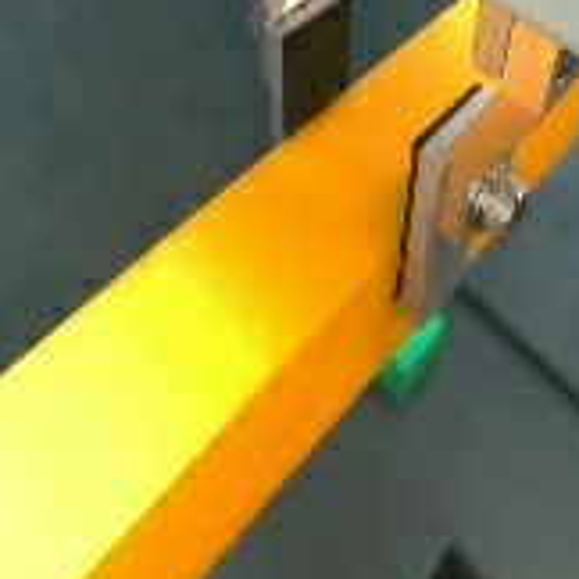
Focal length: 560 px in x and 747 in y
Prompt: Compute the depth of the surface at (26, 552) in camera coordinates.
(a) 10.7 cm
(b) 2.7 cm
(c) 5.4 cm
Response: (a) 10.7 cm

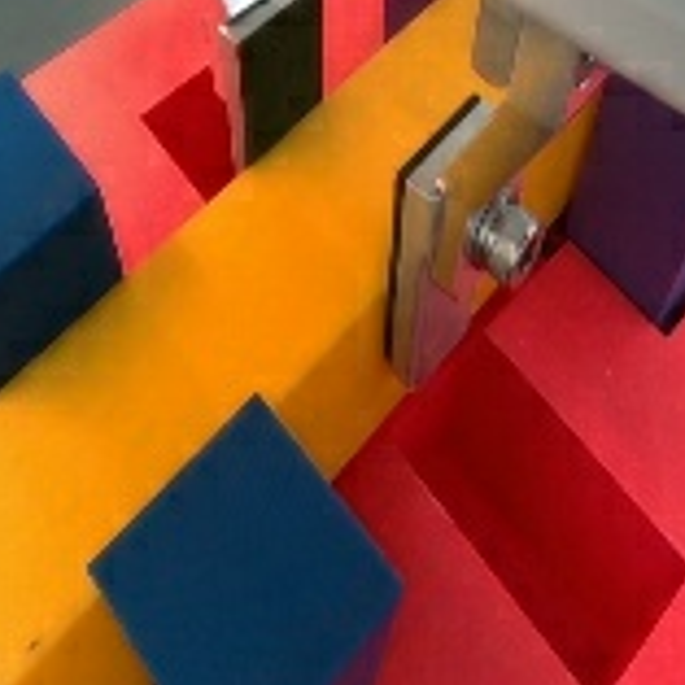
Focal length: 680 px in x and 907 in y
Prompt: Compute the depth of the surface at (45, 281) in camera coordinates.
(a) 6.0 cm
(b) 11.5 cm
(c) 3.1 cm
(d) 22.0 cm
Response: (b) 11.5 cm

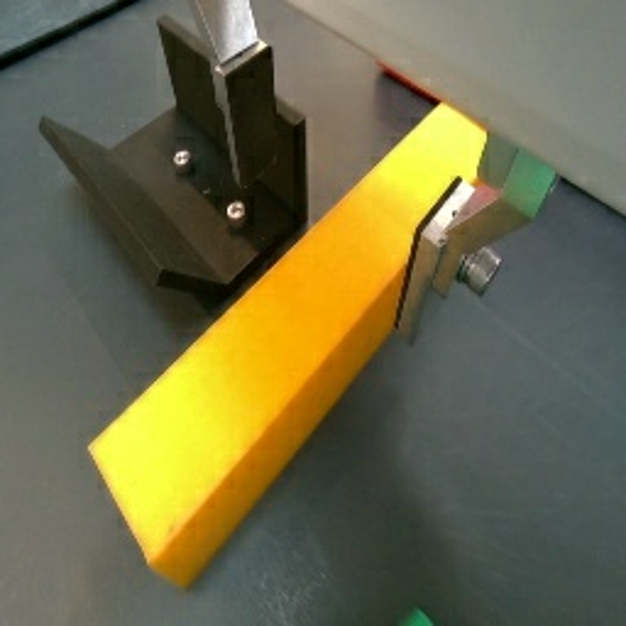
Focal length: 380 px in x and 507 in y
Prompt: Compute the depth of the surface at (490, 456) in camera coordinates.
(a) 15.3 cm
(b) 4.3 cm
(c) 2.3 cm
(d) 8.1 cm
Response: (a) 15.3 cm

